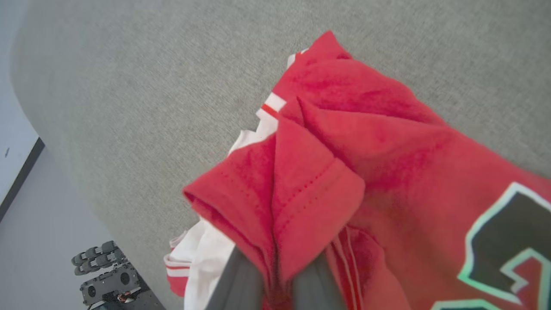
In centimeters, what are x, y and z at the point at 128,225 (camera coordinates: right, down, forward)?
(-12.8, 6.2, 18.4)

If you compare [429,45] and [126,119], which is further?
[126,119]

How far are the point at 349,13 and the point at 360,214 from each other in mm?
125

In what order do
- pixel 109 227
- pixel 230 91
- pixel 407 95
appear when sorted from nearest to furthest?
pixel 407 95 < pixel 230 91 < pixel 109 227

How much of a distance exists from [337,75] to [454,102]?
6.8 cm

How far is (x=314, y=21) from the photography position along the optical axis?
13.9 centimetres

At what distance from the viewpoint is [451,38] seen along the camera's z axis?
0.118m

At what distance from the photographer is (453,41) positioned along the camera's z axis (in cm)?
11.7

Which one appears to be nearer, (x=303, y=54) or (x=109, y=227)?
(x=303, y=54)

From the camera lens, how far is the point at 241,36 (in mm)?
152

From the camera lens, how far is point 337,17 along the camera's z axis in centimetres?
13.5

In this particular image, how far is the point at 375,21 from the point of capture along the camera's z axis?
12.9 cm

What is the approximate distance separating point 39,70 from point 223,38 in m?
0.253

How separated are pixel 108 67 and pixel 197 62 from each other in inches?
4.06

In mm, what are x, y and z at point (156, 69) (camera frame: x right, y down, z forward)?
(-97, -70, 173)

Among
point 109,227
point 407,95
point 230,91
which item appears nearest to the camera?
point 407,95

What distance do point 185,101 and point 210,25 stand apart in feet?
0.201

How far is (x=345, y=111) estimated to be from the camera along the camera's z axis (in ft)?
0.366

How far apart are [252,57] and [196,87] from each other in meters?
0.048

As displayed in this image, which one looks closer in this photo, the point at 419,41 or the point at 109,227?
the point at 419,41

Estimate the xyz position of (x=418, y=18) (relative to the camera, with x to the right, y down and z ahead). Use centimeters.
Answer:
(8.7, -8.2, 12.3)

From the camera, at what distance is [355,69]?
4.22 inches

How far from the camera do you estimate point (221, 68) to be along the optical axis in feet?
0.503
